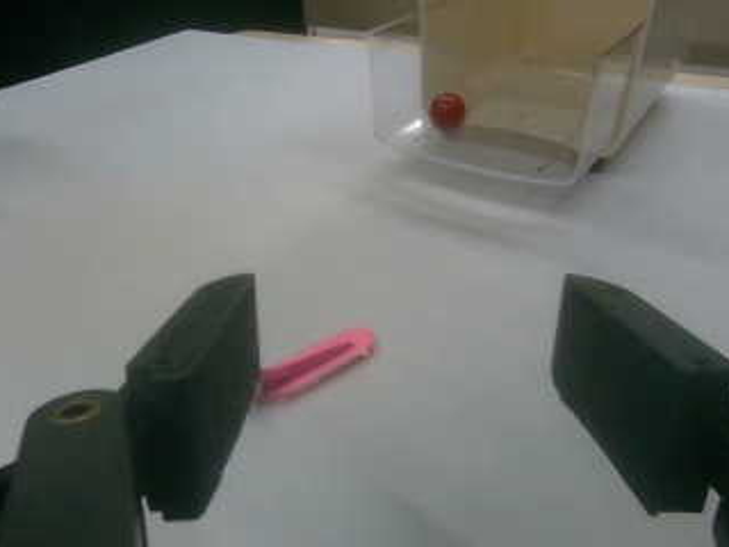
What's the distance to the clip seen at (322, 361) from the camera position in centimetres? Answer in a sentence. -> The depth is 18.9 cm.
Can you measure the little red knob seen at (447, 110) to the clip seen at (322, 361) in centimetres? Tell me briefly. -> 12.6 cm or so.
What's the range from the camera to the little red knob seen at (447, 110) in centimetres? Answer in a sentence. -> It's about 22.6 cm away.
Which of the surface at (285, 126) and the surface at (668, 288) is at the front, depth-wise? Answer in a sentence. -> It looks like the surface at (668, 288) is nearer.
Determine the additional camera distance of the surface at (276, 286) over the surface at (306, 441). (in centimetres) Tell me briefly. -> Around 6.4 cm deeper.
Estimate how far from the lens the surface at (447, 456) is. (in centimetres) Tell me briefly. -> 15.9 cm or so.
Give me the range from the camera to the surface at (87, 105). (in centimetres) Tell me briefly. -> 45.4 cm, roughly.
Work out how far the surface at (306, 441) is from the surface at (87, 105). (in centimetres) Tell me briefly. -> Approximately 42.7 cm.
